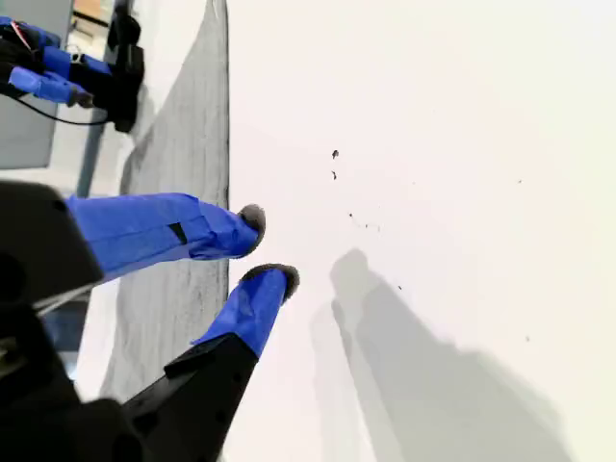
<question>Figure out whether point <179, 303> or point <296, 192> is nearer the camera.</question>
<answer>point <296, 192></answer>
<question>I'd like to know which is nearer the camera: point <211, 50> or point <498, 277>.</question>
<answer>point <498, 277></answer>
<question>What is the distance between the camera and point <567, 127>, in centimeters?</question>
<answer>9.4 cm</answer>
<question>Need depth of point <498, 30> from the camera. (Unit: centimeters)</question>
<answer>11.2 cm</answer>
